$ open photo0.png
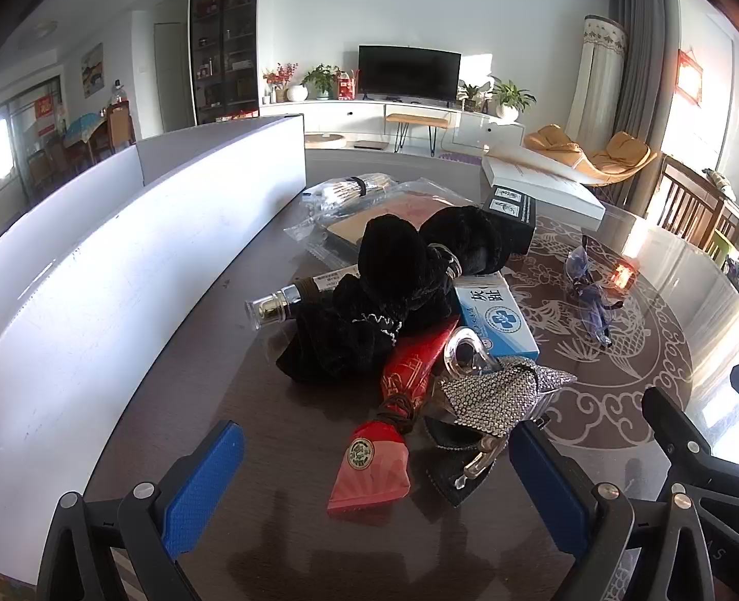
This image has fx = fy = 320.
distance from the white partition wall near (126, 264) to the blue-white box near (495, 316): 22.6 cm.
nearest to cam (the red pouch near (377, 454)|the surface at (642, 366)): The red pouch near (377, 454).
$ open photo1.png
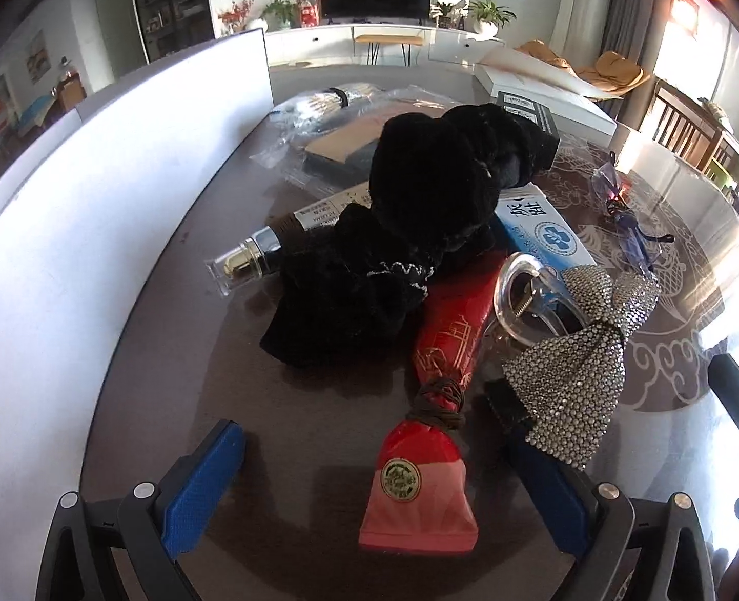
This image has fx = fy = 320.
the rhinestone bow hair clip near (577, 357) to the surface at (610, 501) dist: 4.7 cm.
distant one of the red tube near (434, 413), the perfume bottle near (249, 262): The perfume bottle.
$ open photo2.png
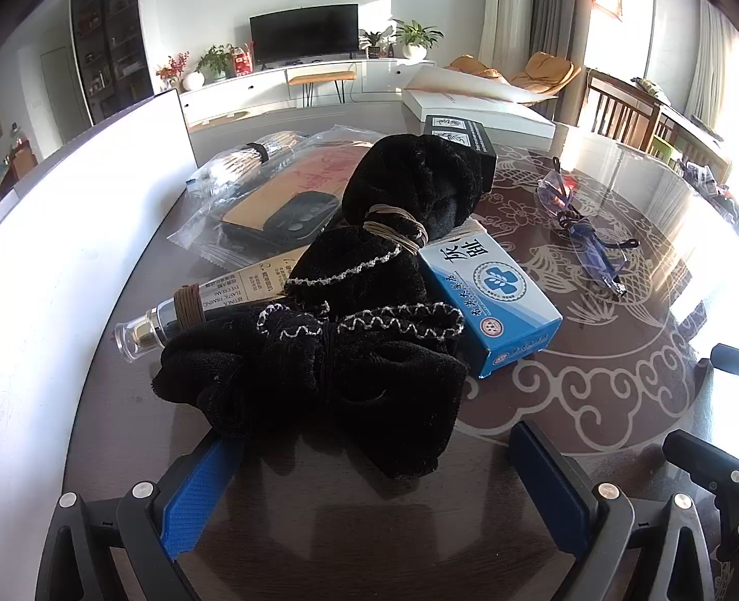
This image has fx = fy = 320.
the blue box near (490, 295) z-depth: 12.3 cm.
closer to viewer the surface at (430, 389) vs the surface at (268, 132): The surface at (430, 389).
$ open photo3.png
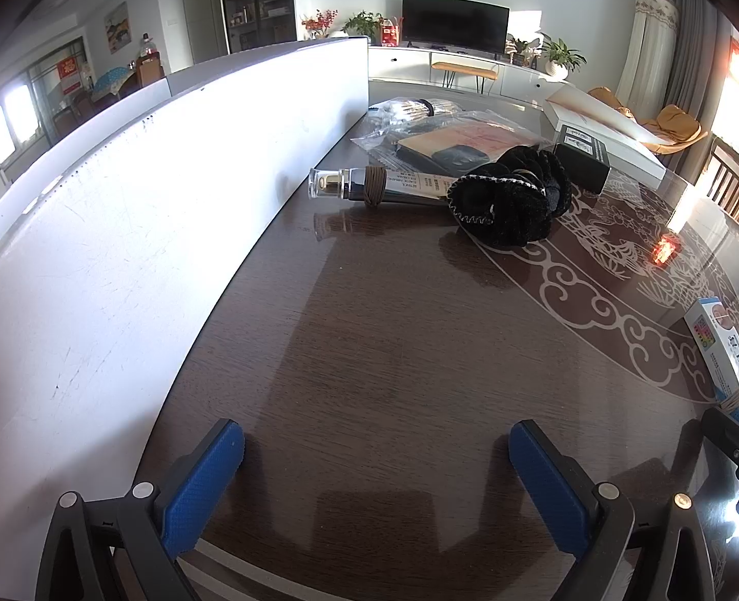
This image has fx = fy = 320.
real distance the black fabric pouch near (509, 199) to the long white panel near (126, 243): 17.8 cm.
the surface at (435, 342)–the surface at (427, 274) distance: 4.1 cm.
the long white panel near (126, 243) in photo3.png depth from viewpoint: 8.5 cm.
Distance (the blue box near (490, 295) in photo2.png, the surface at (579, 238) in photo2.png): 12.5 cm.
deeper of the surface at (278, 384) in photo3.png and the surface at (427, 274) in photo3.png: The surface at (427, 274) in photo3.png.
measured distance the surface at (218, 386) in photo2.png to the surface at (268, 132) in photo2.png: 37.1 cm.
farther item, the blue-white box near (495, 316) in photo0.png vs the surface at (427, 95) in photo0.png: The surface at (427, 95) in photo0.png.
